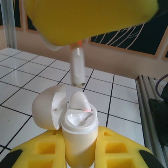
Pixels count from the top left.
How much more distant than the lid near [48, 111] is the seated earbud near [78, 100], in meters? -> 0.023 m.
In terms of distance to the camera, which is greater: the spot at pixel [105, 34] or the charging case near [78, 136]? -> The spot at pixel [105, 34].
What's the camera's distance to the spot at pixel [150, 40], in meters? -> 0.632 m.
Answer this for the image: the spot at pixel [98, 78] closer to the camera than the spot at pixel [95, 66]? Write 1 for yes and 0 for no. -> 1
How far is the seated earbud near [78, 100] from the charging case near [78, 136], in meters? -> 0.027 m.
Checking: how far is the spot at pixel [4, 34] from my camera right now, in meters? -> 0.732 m.
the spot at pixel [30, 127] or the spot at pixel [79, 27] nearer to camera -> The spot at pixel [79, 27].
